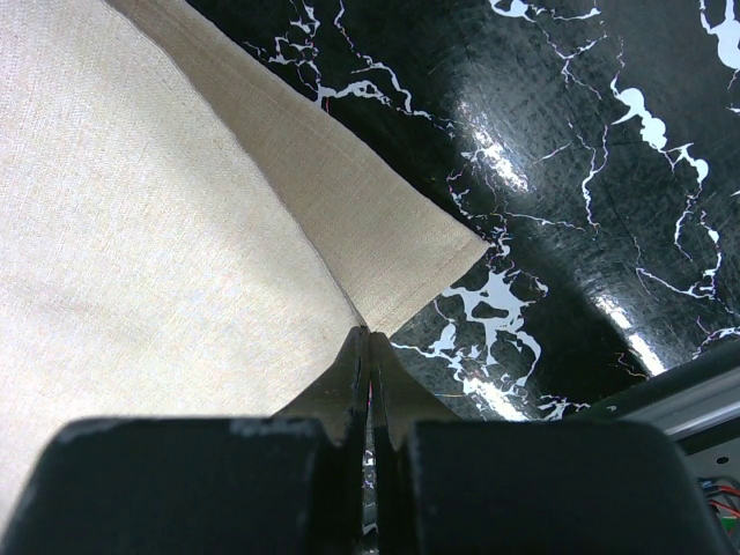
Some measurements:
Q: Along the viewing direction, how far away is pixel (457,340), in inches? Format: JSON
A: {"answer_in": 9.1}
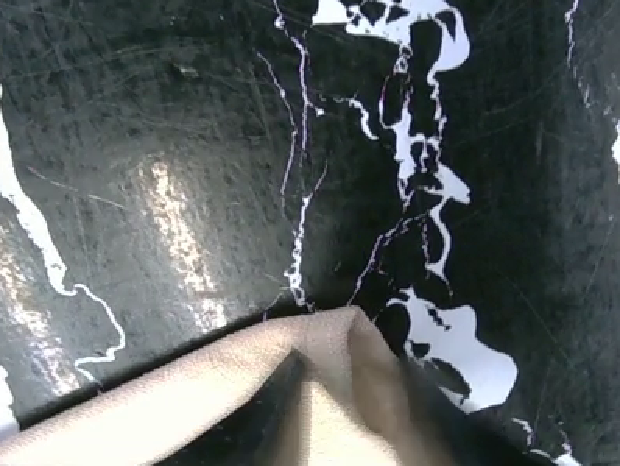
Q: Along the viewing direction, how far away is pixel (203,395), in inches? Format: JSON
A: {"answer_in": 5.9}
